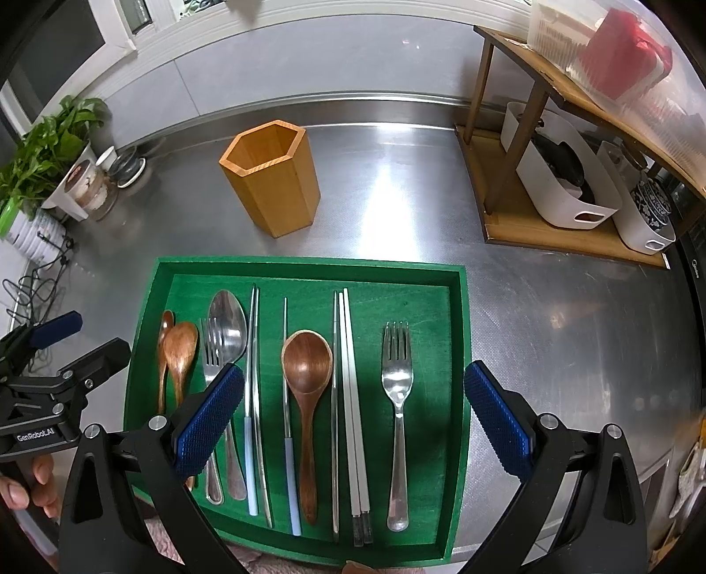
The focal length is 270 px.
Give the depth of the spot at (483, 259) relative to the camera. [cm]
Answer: Around 27.1 cm
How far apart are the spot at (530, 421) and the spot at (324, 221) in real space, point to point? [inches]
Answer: Around 11.0 in
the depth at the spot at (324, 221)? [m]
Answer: Around 0.300 m
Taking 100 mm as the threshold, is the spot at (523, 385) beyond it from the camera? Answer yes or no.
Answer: Yes
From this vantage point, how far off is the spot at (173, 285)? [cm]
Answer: Around 26.8 cm
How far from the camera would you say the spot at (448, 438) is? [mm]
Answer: Around 195 mm
